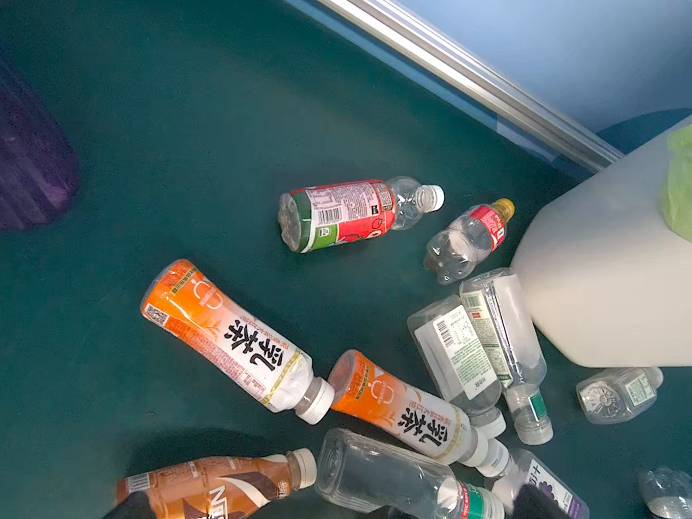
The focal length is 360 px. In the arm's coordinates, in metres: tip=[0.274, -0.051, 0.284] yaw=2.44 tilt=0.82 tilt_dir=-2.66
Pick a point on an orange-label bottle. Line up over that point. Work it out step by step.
Orange-label bottle: at (204, 494)
Where the gripper would land: (217, 428)
Gap right in the image ≈ -0.013 m
Gap up in the image ≈ -0.041 m
Image right, in the arm's axes = (cos(yaw), sin(yaw)) = (cos(2.44), sin(2.44)) = (-0.764, 0.645)
Image up, in the arm's axes = (-sin(yaw), cos(yaw)) = (-0.645, -0.764)
Move = gap right * image right + gap up * image up = -0.013 * (-0.764, 0.645) + (-0.041) * (-0.645, -0.764) = (0.036, 0.023) m
New position = tip + move = (0.274, -0.051) + (0.036, 0.023) = (0.310, -0.028) m
Length of the move = sqrt(0.036^2 + 0.023^2) = 0.043 m
Lined up before the move (within 0.02 m)? 0.043 >= 0.02, so no
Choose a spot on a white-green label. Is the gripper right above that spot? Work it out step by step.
White-green label: at (478, 313)
Where the gripper would land: (217, 428)
Gap right in the image ≈ 0.284 m
Gap up in the image ≈ 0.116 m
Image right, in the arm's axes = (cos(yaw), sin(yaw)) = (cos(2.44), sin(2.44)) = (-0.764, 0.645)
Image up, in the arm's axes = (-sin(yaw), cos(yaw)) = (-0.645, -0.764)
Move = gap right * image right + gap up * image up = 0.284 * (-0.764, 0.645) + 0.116 * (-0.645, -0.764) = (-0.292, 0.095) m
New position = tip + move = (0.274, -0.051) + (-0.292, 0.095) = (-0.018, 0.044) m
Length of the move = sqrt((-0.292)^2 + 0.095^2) = 0.307 m
Lined up (within 0.02 m)? 0.307 >= 0.02, so no
